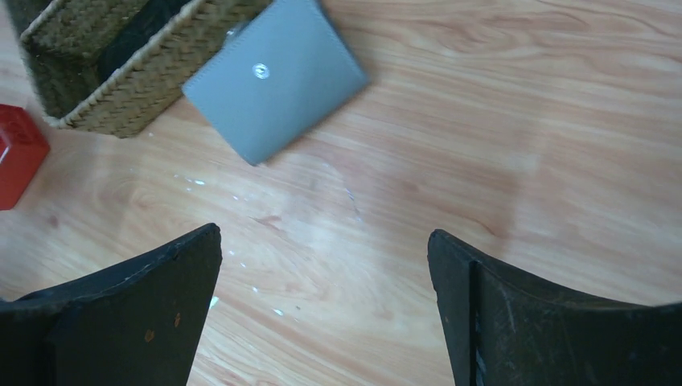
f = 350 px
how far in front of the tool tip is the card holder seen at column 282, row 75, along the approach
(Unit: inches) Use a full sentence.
The forward distance from the fingertips along the gripper's pointing direction to the card holder seen at column 282, row 75 is 4.6 inches.
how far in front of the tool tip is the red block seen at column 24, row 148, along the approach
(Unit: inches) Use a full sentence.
The forward distance from the fingertips along the gripper's pointing direction to the red block seen at column 24, row 148 is 6.5 inches.
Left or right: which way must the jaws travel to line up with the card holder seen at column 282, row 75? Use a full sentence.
From the hand's current position, the card holder seen at column 282, row 75 is to the left.
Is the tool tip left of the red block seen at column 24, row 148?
no
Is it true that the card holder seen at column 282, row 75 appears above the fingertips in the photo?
Yes.
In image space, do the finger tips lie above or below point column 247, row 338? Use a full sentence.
The finger tips appear above point column 247, row 338 in the image.
